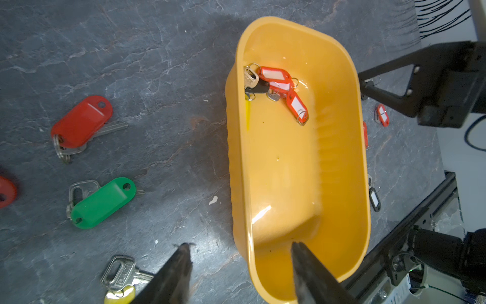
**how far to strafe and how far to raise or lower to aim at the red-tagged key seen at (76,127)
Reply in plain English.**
To face the red-tagged key seen at (76,127) head-on, the hand should translate 13.5 centimeters left and 4.3 centimeters up.

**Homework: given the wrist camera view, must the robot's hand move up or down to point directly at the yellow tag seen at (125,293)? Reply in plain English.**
In image space, the end effector points at the yellow tag seen at (125,293) after moving down.

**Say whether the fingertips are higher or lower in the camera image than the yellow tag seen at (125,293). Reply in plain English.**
In the camera image, the fingertips appear higher than the yellow tag seen at (125,293).

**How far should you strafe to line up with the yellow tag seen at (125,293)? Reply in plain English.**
Seen from the wrist camera, the yellow tag seen at (125,293) is offset from the fingertips by 10.2 centimeters left.

